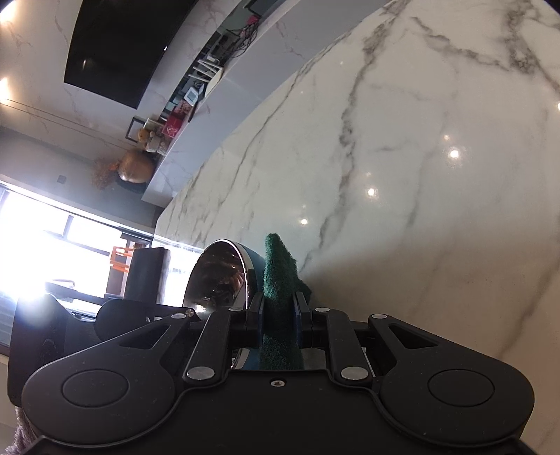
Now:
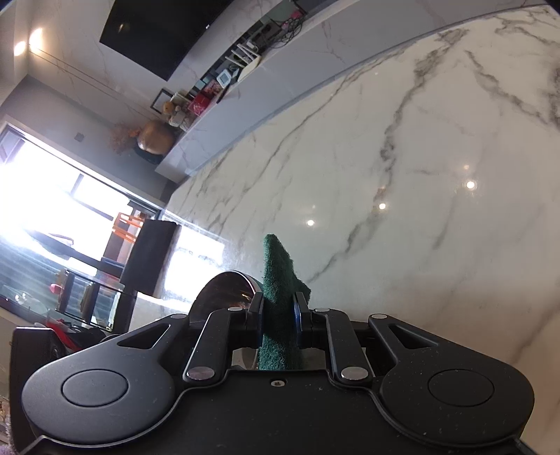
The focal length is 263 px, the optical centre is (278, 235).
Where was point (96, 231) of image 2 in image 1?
[94, 268]
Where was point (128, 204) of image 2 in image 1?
[121, 236]
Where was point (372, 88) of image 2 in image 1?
[325, 76]
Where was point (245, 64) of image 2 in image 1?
[209, 78]
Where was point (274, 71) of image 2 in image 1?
[239, 80]
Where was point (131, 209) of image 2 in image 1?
[125, 241]
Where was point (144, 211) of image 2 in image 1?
[137, 241]
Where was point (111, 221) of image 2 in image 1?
[108, 256]
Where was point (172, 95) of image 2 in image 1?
[144, 121]
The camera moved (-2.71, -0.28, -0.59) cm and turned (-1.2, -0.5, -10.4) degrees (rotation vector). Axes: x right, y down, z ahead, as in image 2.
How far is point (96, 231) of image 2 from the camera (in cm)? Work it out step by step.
Match in image 1: (94, 268)
Lens distortion: too large to triangulate
Depth ≈ 309.2 cm
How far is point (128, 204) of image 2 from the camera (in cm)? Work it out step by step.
Match in image 1: (121, 236)
Lens distortion: too large to triangulate
Depth ≈ 302.6 cm
